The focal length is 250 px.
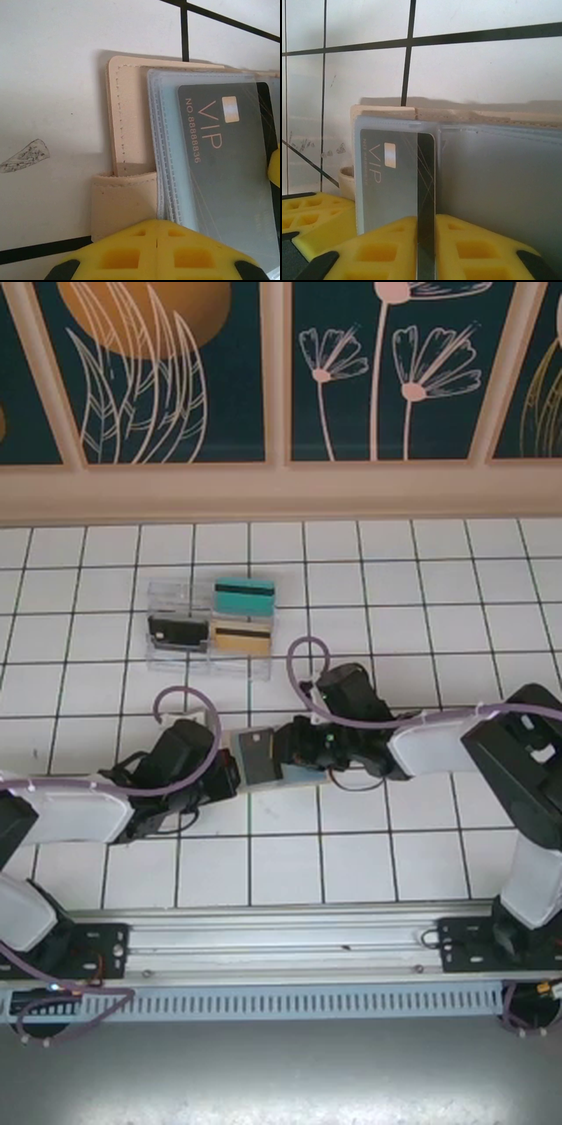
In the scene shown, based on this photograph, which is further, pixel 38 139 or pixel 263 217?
pixel 263 217

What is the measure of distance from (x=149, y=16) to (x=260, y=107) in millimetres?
65

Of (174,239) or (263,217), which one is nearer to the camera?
(174,239)

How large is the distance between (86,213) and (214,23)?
108 mm

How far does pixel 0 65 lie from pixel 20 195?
0.133 feet

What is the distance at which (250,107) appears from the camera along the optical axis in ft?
0.367

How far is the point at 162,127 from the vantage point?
0.092 meters

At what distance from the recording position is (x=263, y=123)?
0.377 feet

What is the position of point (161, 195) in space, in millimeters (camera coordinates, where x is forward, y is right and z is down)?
(91, 8, 20)

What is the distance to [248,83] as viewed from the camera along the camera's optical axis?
0.113 m

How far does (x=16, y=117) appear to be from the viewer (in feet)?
0.264

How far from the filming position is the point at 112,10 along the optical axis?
9.9 centimetres

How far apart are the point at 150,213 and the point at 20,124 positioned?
2.07 inches

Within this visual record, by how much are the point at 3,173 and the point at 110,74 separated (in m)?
0.049

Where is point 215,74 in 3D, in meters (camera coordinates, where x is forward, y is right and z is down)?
(0.106, 0.033, -0.028)

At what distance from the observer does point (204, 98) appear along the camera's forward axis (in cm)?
10.1

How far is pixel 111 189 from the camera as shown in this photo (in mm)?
84

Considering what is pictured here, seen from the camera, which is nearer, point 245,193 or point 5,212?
point 5,212

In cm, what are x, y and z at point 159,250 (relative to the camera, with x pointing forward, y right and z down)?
(6.8, 0.5, 3.0)

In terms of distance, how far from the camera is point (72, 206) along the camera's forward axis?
0.086 metres

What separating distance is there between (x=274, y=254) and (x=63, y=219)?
9.3cm
